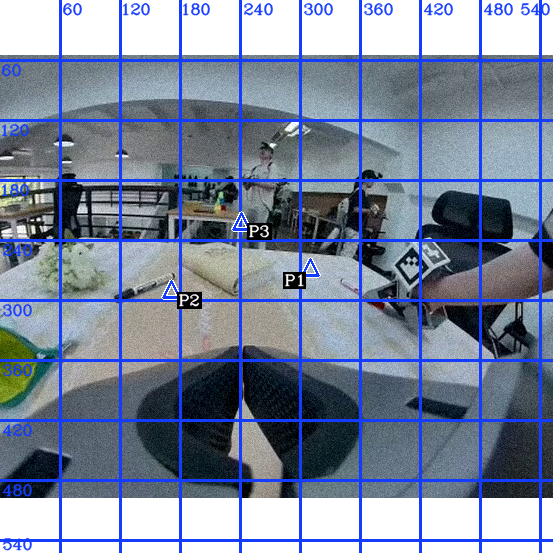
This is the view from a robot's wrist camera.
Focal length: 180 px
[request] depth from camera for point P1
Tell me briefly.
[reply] Estimated at 630 mm.
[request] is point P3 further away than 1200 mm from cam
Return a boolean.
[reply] True
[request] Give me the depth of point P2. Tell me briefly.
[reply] Roughly 348 mm from the viewpoint.
